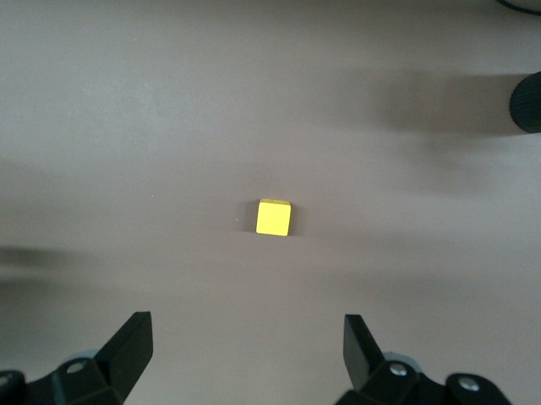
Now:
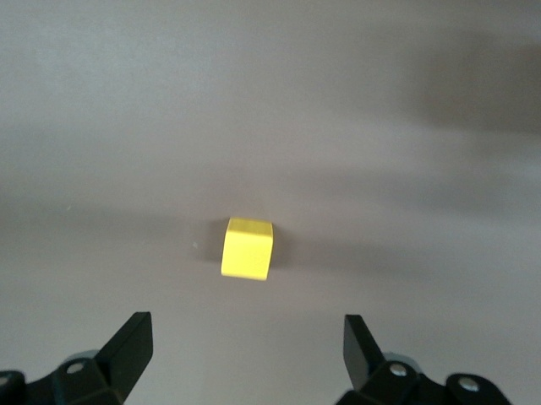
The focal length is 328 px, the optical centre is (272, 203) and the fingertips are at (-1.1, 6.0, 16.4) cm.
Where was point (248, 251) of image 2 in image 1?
[274, 215]
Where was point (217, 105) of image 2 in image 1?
[249, 124]
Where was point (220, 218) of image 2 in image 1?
[253, 200]
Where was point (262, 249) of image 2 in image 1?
[284, 213]
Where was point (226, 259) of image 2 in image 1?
[259, 222]
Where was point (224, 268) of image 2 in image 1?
[258, 229]
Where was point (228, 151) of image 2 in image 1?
[258, 154]
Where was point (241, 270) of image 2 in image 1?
[269, 230]
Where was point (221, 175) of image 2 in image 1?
[254, 169]
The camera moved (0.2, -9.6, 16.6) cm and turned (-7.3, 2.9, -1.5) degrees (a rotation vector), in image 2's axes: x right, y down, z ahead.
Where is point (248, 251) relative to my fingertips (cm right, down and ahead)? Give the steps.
Match in image 1: (274, 215)
Lens distortion: small
Corrected for the turn = (274, 215) rotated by (7.3, -2.9, 1.5) degrees = (258, 173)
Shift in y = 173 - 251 = -78 px
Pixels from centre = 173 - 203 = -30 px
Depth = (focal length × move down - pixels from centre × move ahead) / shift = (328 × (-9.6) - (-30) × 16.6) / (-78) = (-3148.8 - (-498)) / (-78) = -2650.8 / (-78) = 34.0 cm
Right of the camera = (x - centre x) × depth / focal length = (248 - 272) × 34.0 / 328 = -2.5 cm
Down from the camera = (y - centre y) × depth / focal length = (251 - 203) × 34.0 / 328 = 5.0 cm
Offset = (right, down, depth) - fingertips = (-2.5, 5.0, 34.0) - (-1.1, 6.0, 16.4) = (-1.4, -1.0, 17.6) cm
Is that point where the fingertips would close? no
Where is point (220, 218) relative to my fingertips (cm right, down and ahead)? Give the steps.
Match in image 1: (253, 200)
Lens distortion: small
Corrected for the turn = (253, 200) rotated by (7.3, -2.9, 1.5) degrees = (237, 157)
Shift in y = 157 - 218 = -61 px
Pixels from centre = 157 - 203 = -46 px
Depth = (focal length × move down - pixels from centre × move ahead) / shift = (328 × (-9.6) - (-46) × 16.6) / (-61) = (-3148.8 - (-763.6)) / (-61) = -2385.2 / (-61) = 39.1 cm
Right of the camera = (x - centre x) × depth / focal length = (220 - 272) × 39.1 / 328 = -6.2 cm
Down from the camera = (y - centre y) × depth / focal length = (218 - 203) × 39.1 / 328 = 1.8 cm
Offset = (right, down, depth) - fingertips = (-6.2, 1.8, 39.1) - (-1.1, 6.0, 16.4) = (-5.1, -4.2, 22.7) cm
Is that point where the fingertips would close? no
